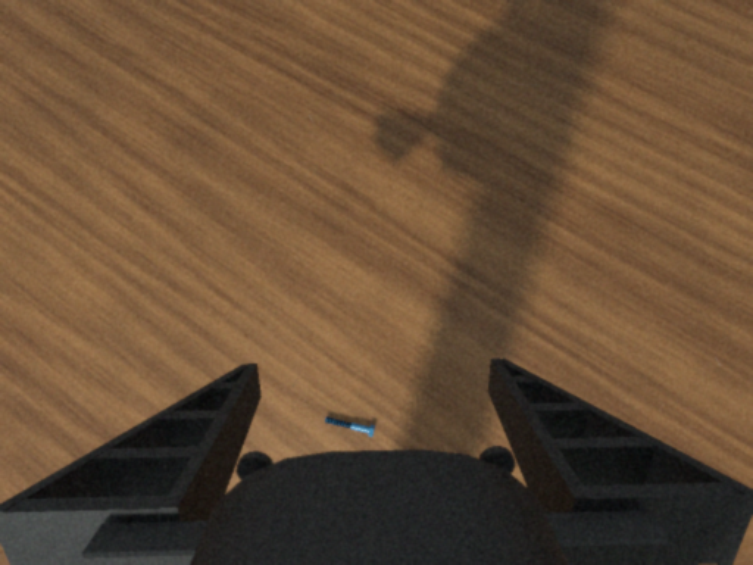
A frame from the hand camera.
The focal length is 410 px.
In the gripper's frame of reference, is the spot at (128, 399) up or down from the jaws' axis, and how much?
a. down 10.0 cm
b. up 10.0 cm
a. down 10.0 cm
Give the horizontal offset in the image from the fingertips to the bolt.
Left 1.3 cm.
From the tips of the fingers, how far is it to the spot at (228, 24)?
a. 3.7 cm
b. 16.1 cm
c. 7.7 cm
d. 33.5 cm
d. 33.5 cm
